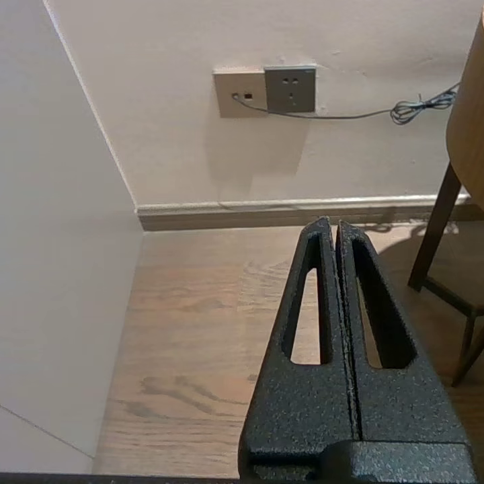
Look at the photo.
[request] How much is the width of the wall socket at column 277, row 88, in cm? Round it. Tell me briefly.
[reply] roughly 7 cm
